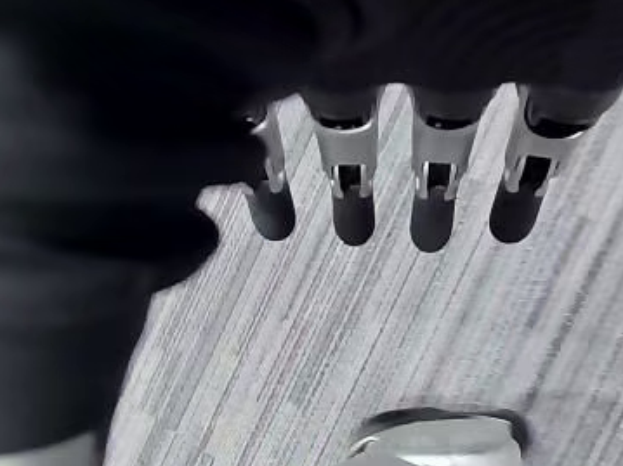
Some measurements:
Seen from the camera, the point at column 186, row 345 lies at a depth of 28 inches.
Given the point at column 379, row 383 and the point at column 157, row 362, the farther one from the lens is the point at column 157, row 362.
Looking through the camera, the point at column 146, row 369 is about 28 inches away.
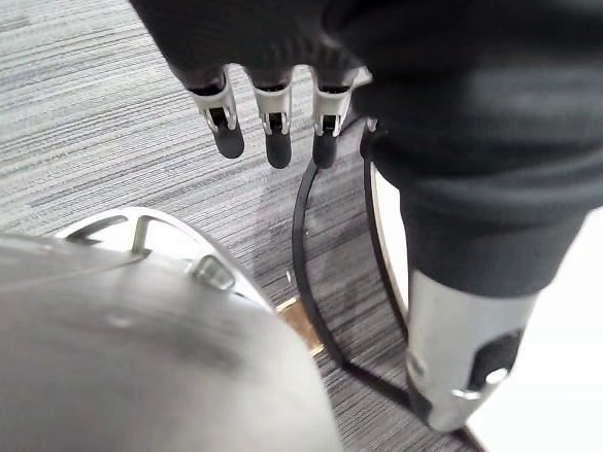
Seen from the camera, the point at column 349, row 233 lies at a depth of 23 inches.
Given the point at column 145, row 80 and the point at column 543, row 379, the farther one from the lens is the point at column 145, row 80.
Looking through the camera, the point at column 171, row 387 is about 5 inches away.
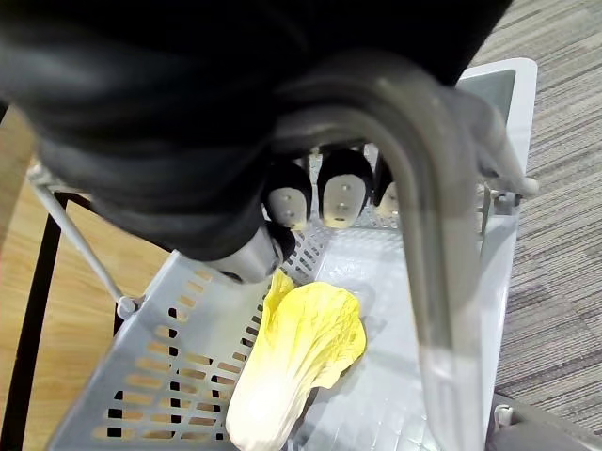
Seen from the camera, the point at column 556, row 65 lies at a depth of 30 inches.
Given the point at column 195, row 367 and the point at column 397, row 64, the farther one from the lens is the point at column 195, row 367.
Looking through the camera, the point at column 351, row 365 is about 12 inches away.
